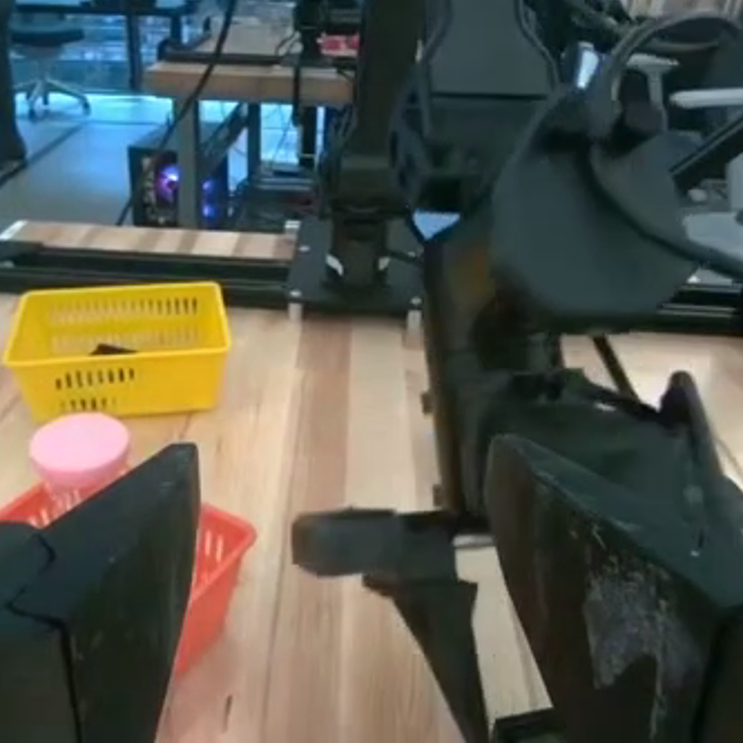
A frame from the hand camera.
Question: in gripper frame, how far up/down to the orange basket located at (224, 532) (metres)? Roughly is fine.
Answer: down: 0.15 meters

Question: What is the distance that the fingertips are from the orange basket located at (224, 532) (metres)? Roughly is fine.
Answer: about 0.25 meters

